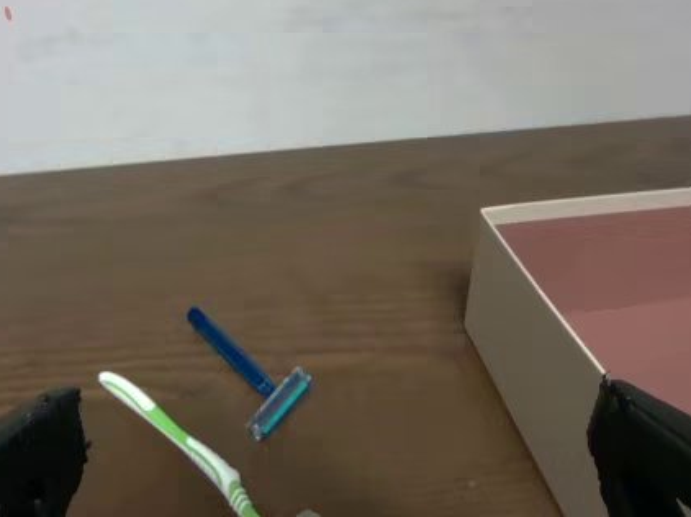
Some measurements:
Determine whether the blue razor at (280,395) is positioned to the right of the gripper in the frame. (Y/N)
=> N
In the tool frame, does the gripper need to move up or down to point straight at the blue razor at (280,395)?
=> down
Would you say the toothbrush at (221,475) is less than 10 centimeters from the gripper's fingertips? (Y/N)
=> N
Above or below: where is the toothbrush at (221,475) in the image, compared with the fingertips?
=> below
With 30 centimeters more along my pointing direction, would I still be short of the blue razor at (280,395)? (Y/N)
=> N
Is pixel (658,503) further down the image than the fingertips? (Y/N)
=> Y
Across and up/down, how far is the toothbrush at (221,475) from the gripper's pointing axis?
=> 5.1 centimeters to the left / 15.1 centimeters down
